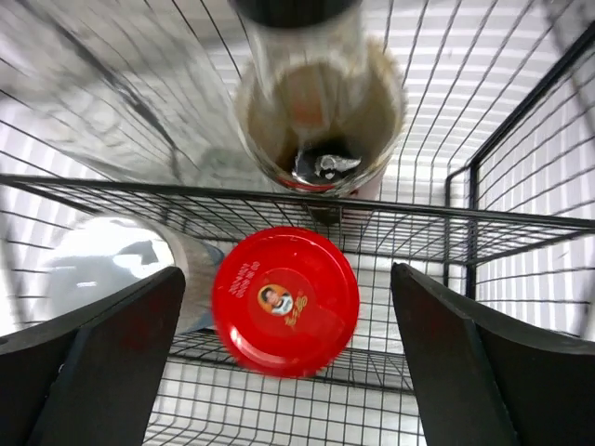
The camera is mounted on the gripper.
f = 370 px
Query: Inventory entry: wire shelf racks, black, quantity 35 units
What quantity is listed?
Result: 35 units
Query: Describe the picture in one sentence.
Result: A two-fingered gripper reaches toward a red-topped container in a black wire rack, with other containers nearby and a white tiled surface behind.
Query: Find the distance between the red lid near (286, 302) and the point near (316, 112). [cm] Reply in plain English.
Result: ~8.0 cm
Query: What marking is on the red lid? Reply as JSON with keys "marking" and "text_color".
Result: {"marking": "small picture of a person with lettering", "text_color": "gold"}
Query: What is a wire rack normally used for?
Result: Storing and organizing items
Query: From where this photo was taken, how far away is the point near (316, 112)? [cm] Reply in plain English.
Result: The depth is 11.8 cm.
